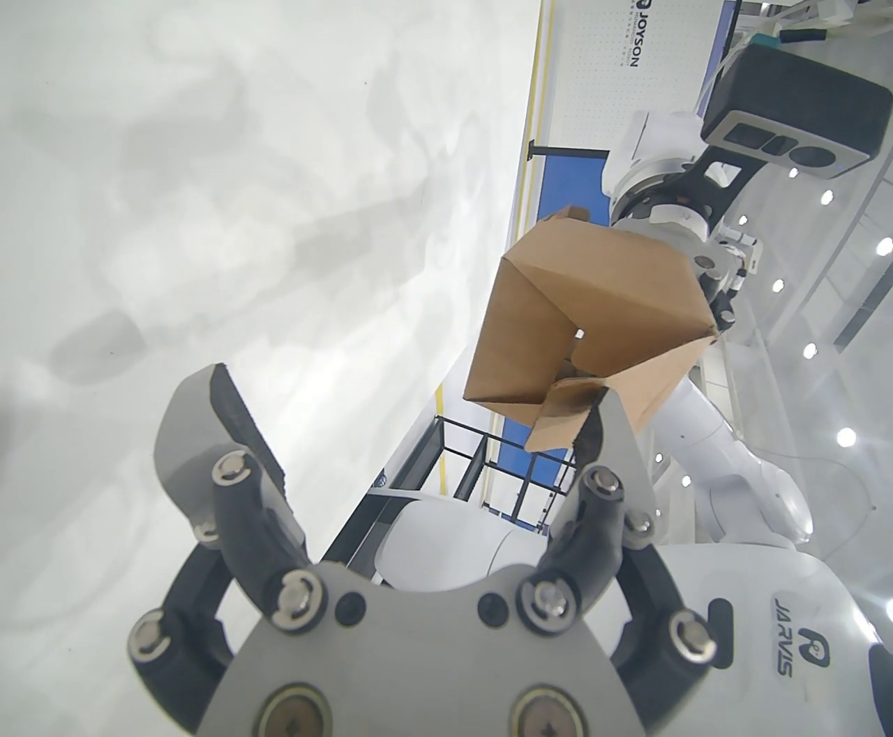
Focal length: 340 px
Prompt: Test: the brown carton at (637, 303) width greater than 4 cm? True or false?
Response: true

